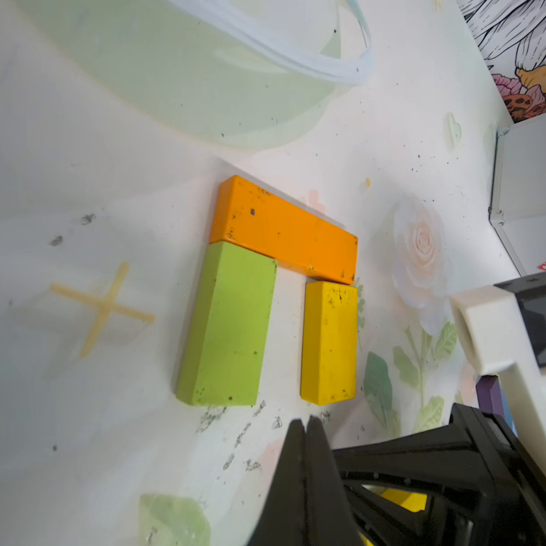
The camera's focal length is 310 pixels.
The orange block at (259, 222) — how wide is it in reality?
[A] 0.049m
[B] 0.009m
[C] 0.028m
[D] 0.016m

C

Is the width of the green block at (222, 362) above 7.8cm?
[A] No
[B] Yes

A

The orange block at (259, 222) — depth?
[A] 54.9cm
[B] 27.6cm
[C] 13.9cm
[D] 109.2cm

C

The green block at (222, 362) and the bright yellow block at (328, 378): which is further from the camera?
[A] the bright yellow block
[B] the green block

A

